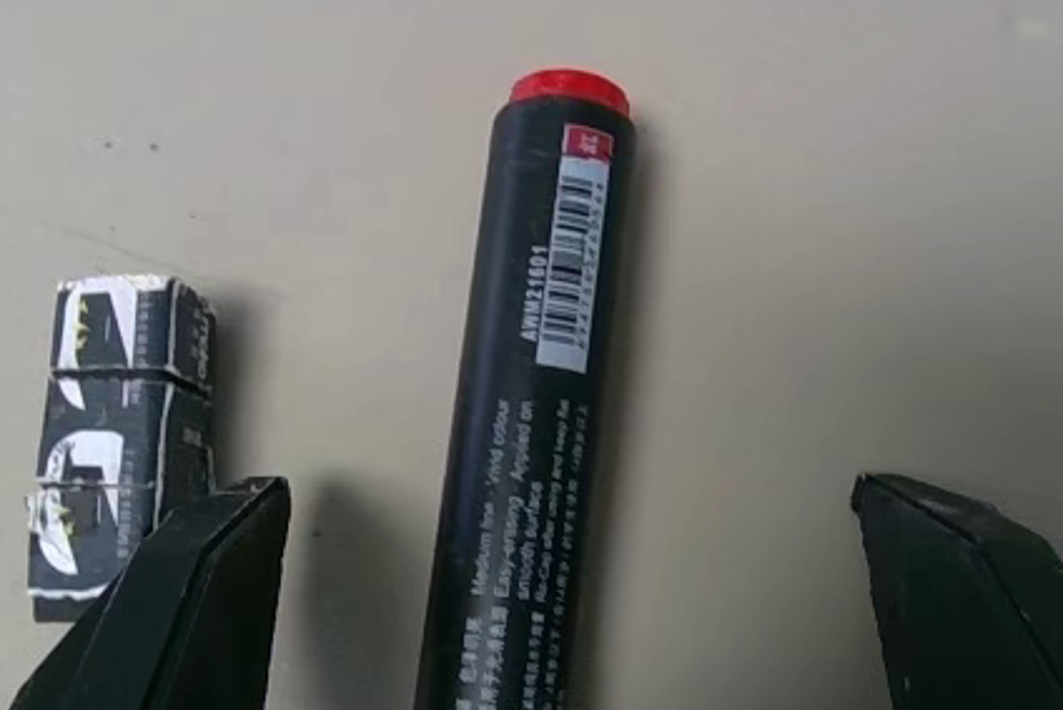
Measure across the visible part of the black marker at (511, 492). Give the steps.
Real span ~ 1.7 cm
Edge pixels: (444, 485), (589, 502)
Apparent span = sqrt((589 - 444)**2 + (502 - 485)**2) = 146 px
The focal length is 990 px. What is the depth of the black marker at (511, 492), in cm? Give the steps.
Distance = focal length * real span / apparent span = 990 * 1.7 / 146 = 11.5 cm
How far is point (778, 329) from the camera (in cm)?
12.4
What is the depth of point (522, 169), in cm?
11.8
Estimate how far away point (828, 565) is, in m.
0.119
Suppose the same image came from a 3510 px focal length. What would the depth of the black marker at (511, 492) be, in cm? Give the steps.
Distance = focal length * real span / apparent span = 3510 * 1.7 / 146 = 40.9 cm
